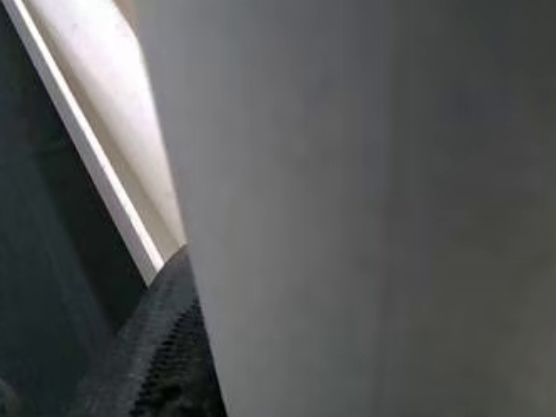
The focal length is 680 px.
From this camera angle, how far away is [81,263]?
26.0 centimetres

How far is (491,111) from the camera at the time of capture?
44 millimetres

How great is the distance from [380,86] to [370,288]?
0.68 inches

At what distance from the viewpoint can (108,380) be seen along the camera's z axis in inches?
2.53

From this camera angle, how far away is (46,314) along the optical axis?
0.246 m

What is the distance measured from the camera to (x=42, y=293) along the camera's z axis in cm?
25.2

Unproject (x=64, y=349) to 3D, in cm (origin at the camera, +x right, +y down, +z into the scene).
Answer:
(-7.1, 4.7, 23.6)

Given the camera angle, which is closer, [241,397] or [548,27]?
[548,27]

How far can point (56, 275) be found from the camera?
258 mm

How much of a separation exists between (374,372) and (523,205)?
0.019m

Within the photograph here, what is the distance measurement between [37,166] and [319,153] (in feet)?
0.888

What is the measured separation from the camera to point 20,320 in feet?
0.803

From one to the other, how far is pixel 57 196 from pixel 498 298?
0.256 metres

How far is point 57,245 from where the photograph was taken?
26.7cm

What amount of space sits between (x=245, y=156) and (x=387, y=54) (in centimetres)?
1.5

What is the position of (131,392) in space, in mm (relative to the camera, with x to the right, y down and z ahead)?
(-13, 16, 63)

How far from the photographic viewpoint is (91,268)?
0.259m

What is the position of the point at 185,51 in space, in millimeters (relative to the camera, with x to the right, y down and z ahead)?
(-7, -12, 51)
